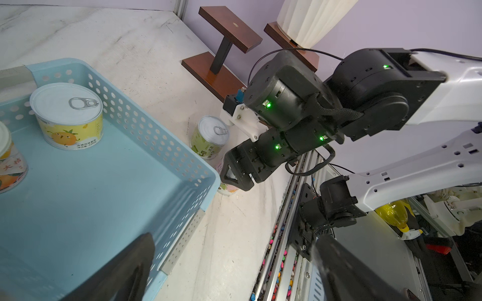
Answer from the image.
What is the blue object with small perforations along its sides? It is a plastic basket.
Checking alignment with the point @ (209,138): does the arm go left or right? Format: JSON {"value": "left"}
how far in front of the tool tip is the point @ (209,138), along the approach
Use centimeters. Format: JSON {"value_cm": 26.4}
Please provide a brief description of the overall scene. A pale, marbled tabletop holds a blue plastic basket containing cans, with another can standing outside it. A robot arm with white links and a black gripper reaches in from the right, near brown stands at the back of the table. The dark, blurred fingers of the camera's own gripper appear along the bottom edge.
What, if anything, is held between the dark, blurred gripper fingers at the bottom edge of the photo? Nothing that can be seen.
